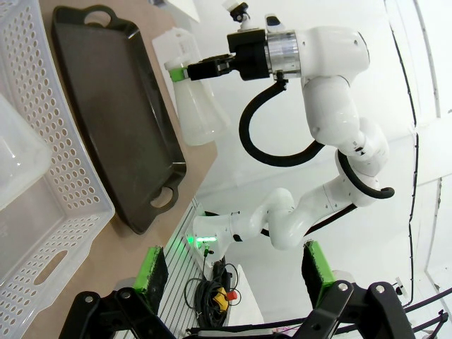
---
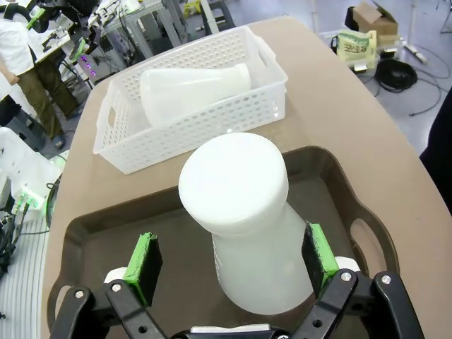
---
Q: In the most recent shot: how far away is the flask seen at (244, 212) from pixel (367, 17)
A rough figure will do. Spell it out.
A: two hundred ten centimetres
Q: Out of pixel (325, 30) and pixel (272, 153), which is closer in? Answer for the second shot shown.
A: pixel (272, 153)
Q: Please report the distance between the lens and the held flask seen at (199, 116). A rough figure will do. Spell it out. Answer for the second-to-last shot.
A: forty-seven centimetres
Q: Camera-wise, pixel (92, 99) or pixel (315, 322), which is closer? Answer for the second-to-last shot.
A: pixel (315, 322)
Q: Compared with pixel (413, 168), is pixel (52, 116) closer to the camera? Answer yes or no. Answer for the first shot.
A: yes
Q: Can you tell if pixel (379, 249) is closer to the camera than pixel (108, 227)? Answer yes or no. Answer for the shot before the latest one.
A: no
